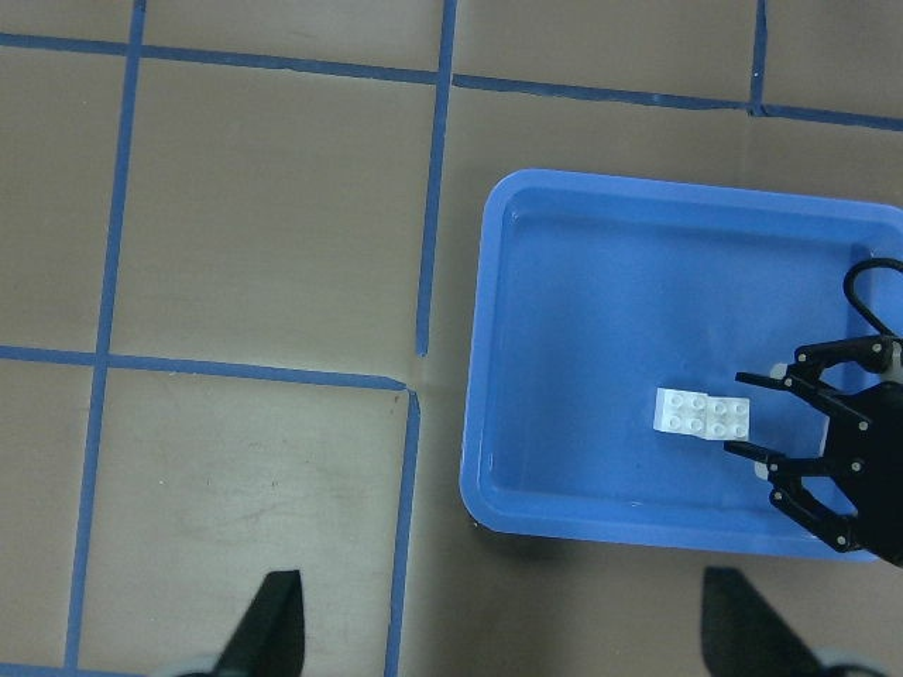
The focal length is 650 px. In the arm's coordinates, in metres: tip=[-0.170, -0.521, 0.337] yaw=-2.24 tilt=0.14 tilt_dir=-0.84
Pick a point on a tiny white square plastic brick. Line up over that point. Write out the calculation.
Tiny white square plastic brick: pixel (685, 412)
Spot straight below the gripper: (462, 433)
Gap right in the picture ≈ 0.166 m
Gap up in the picture ≈ 0.013 m
Picture right, in the arm's axes = (cos(yaw), sin(yaw)) = (cos(-2.24), sin(-2.24)) = (-0.620, -0.784)
Picture up, in the arm's axes = (-sin(yaw), cos(yaw)) = (0.784, -0.620)
Move = gap right * picture right + gap up * picture up = 0.166 * (-0.620, -0.784) + 0.013 * (0.784, -0.620) = (-0.093, -0.138) m
Goal = tip + move = (-0.170, -0.521) + (-0.093, -0.138) = (-0.263, -0.659) m
Length of the move = sqrt((-0.093)^2 + (-0.138)^2) = 0.166 m
Lined up to begin with (within 0.02 m)? 0.166 >= 0.02, so no
